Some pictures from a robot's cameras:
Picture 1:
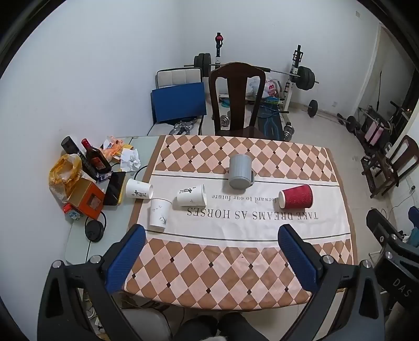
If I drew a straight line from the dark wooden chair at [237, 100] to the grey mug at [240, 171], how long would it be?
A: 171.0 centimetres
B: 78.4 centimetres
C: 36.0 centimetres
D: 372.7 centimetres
B
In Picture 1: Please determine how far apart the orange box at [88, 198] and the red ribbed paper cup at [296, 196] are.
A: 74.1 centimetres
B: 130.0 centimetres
A
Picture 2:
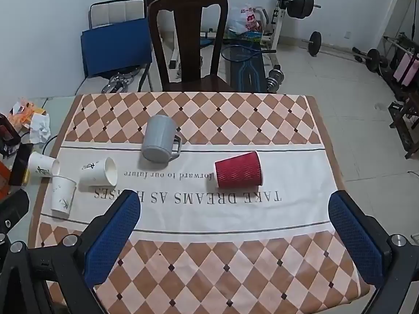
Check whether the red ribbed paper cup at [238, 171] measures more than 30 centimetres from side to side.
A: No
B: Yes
A
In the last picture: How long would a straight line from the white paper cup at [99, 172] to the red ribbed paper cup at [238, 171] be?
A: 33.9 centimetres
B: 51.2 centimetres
A
